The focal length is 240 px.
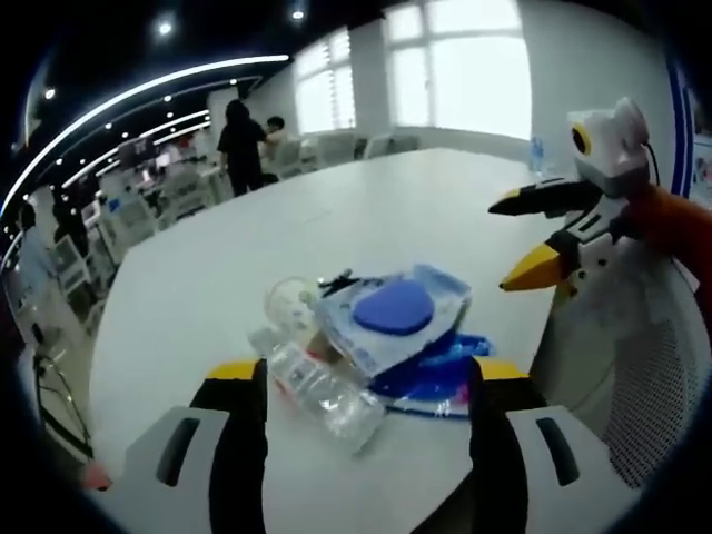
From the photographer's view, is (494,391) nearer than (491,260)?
Yes

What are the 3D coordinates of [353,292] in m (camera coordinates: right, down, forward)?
(-0.016, 0.039, 0.294)

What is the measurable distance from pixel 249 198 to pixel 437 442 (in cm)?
102.7

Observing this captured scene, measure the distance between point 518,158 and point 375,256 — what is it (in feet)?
7.134

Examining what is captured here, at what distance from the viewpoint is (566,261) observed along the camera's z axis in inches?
4.74

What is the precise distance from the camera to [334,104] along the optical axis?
10.165 feet

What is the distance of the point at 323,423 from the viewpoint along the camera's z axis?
0.165 meters

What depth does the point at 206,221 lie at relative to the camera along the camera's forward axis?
72.8cm

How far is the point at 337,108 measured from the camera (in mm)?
3110

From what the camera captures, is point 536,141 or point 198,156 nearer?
point 536,141

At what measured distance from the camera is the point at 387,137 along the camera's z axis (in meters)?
1.543

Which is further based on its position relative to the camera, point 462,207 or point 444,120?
point 444,120

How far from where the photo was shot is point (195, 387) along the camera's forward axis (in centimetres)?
20.9

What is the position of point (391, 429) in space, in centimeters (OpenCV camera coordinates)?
(2.4, 15.9, 18.0)

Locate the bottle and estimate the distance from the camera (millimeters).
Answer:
(317, 384), 181 millimeters

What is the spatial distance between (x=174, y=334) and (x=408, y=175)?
38.34 inches

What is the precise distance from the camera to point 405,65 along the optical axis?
205.5 cm

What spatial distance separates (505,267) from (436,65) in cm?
262.8
